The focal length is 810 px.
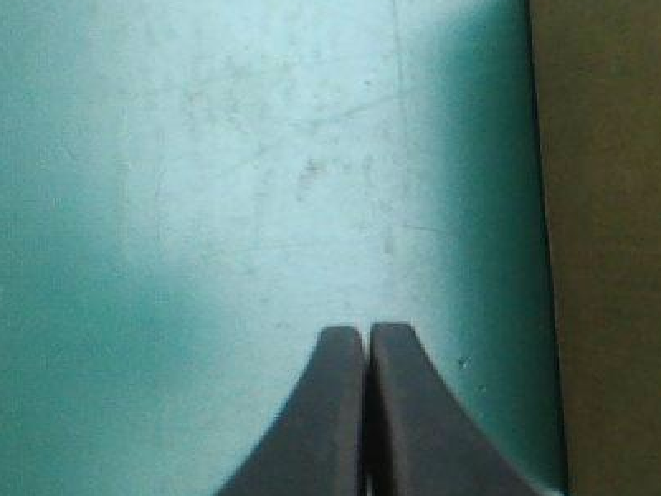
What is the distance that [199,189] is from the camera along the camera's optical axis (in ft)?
0.79

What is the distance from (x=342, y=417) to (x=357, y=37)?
0.606ft

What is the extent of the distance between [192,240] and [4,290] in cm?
5.1

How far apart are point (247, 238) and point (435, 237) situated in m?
0.06

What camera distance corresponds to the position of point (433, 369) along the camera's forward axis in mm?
102

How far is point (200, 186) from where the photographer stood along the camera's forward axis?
0.792ft

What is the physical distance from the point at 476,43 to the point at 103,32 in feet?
0.39

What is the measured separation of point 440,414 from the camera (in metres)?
0.09

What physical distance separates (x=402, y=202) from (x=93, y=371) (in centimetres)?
10.4

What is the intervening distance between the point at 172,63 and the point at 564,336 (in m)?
0.15

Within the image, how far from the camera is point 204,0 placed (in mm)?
242

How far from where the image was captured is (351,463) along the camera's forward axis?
0.279ft

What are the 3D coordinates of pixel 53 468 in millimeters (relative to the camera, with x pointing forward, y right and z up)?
(231, -74, -59)

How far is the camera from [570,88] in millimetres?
253

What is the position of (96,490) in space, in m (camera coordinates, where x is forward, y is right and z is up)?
(0.234, -0.063, -0.065)

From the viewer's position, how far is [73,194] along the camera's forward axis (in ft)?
0.76

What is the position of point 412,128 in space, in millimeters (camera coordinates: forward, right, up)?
(260, 26, 39)

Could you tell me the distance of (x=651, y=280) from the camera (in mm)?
226
